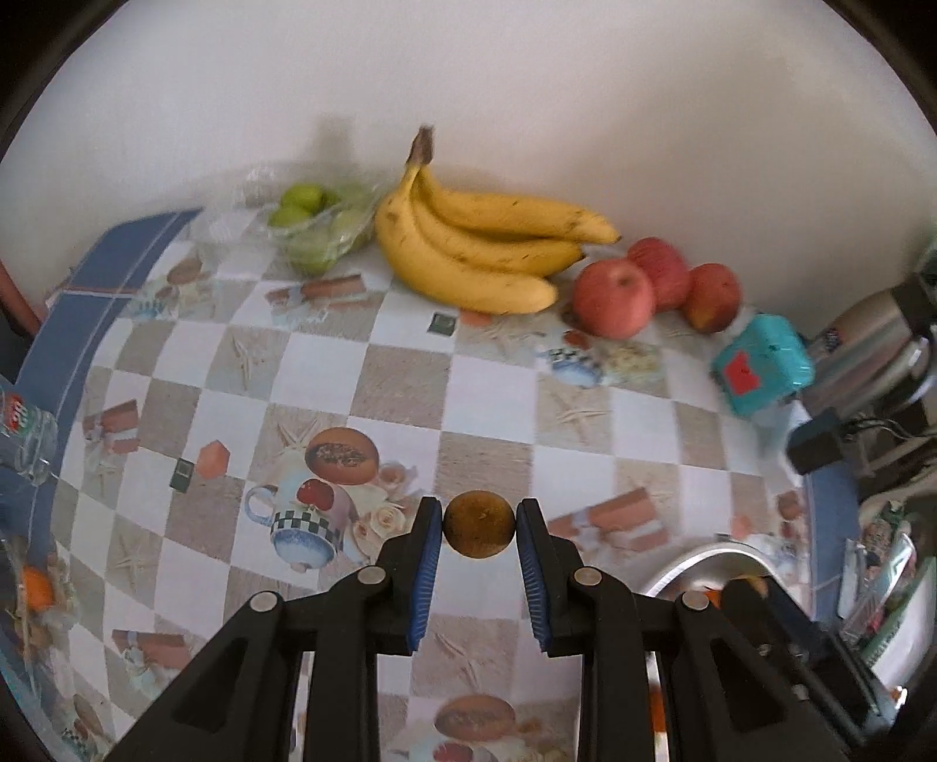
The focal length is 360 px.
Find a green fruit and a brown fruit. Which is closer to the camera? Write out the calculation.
Green fruit: at (307, 197), depth ≈ 29.9 cm
Brown fruit: at (479, 519), depth ≈ 11.9 cm
Compare the depths: 11.9 < 29.9
Closer: brown fruit
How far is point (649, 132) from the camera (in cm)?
24.3
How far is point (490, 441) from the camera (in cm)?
25.4
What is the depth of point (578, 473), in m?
0.254
